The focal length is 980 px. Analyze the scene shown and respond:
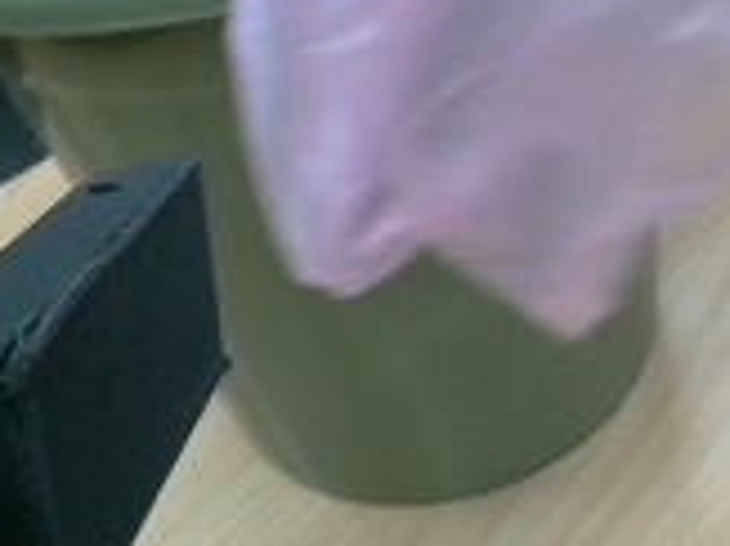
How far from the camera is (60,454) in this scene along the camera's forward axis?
71mm

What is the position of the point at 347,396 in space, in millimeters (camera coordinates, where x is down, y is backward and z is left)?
(35, -285, 4)

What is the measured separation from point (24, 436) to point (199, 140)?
0.517 ft

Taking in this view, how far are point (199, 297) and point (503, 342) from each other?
0.625 feet

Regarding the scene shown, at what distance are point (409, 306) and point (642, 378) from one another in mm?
117

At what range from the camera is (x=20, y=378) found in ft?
0.220

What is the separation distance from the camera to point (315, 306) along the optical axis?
258 millimetres

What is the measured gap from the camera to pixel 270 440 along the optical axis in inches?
12.92

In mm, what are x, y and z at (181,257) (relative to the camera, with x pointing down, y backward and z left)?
(-2, -90, 16)

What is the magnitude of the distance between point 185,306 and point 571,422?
23.8 centimetres

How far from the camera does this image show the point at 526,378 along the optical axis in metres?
0.287

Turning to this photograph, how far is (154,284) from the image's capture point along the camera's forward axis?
0.085m

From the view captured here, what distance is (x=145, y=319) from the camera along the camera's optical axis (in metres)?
0.084

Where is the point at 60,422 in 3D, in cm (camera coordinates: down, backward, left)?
(1.0, -7.1, 2.0)

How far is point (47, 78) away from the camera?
0.726 feet

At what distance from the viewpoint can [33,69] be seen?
0.222 m

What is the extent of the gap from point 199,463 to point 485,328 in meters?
0.138
